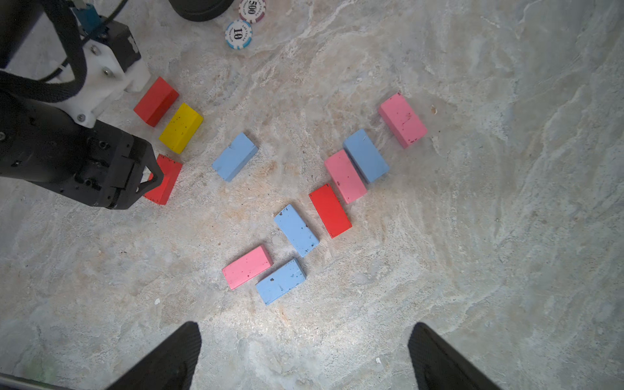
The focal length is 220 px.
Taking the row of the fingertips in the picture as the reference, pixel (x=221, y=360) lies below it.
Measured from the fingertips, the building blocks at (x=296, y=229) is 7.3 inches away.
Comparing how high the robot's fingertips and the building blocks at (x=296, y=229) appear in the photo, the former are lower.
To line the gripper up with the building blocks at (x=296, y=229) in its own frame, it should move 0.4 inches to the left and 2.5 inches down.
